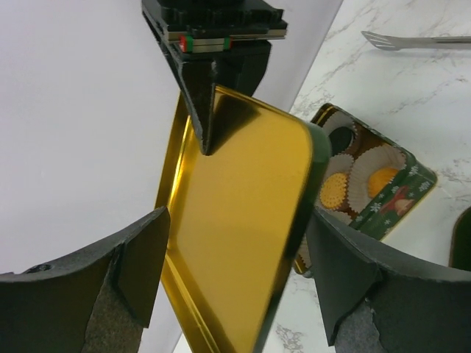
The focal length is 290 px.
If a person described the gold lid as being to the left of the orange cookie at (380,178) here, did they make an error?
no
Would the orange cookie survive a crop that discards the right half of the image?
no
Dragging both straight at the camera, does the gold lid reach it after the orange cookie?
no
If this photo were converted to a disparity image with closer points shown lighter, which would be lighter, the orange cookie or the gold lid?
the gold lid
